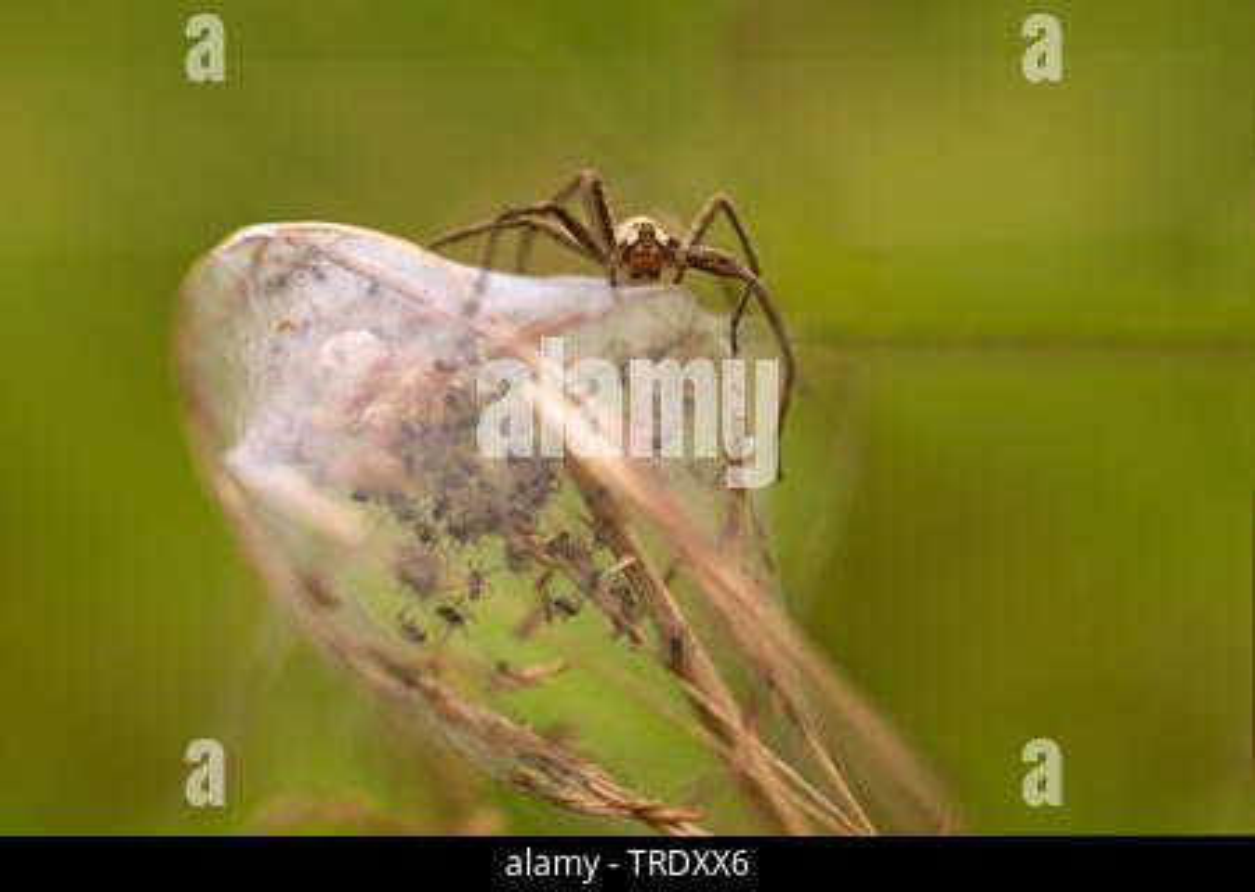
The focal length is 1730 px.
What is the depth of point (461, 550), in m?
0.143
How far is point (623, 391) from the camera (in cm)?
14.8
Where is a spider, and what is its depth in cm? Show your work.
Position in the image: (634, 252)
Edge pixels: (439, 238), (773, 299)
Span in the image = √((773 − 439)² + (299 − 238)²) = 340 px
True span ≈ 3.3 cm
Depth = focal length × true span ÷ span in the image = 1730 × 3.3 ÷ 340 = 16.8 cm
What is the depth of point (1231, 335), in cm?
22.4
